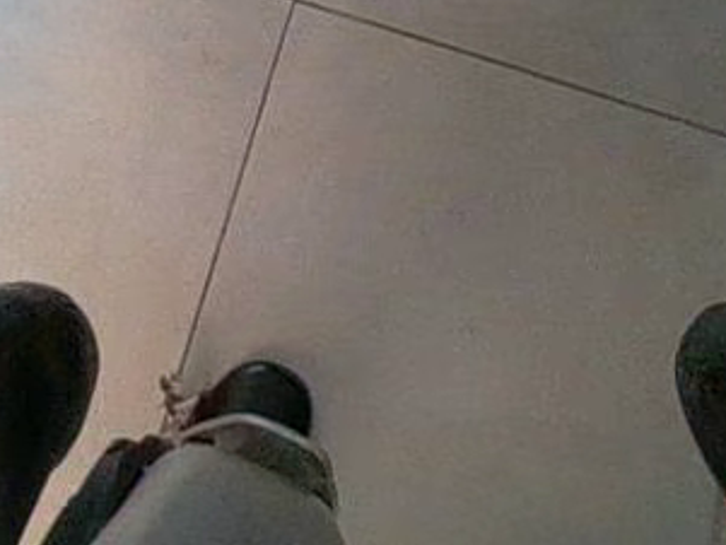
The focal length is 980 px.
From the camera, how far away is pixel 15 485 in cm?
8.8

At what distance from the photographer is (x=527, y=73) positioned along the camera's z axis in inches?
24.30

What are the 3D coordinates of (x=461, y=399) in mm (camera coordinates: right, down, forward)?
(61, 80, 626)

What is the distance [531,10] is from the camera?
0.615 metres

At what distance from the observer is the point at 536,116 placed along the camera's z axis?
0.620m

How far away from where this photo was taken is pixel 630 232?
0.631m

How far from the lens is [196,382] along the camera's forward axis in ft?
2.009

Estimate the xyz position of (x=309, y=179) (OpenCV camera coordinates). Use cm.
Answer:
(-3.5, -5.8, 61.1)

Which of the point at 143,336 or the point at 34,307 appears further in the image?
the point at 143,336

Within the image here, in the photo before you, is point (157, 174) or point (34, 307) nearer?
point (34, 307)

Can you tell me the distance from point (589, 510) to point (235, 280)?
26.9 cm

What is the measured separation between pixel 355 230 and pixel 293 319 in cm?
6.9

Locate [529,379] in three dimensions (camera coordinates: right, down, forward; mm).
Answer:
(104, 68, 629)

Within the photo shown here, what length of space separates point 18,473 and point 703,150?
60.5cm

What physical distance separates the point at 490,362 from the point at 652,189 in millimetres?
151

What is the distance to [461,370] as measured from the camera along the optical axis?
2.050 ft

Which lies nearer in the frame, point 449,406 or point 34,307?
point 34,307

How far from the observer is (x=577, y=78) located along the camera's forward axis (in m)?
0.620

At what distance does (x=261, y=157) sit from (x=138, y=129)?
8.0 cm

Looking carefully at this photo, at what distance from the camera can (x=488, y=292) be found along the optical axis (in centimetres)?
62.4

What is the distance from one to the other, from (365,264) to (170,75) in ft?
0.561
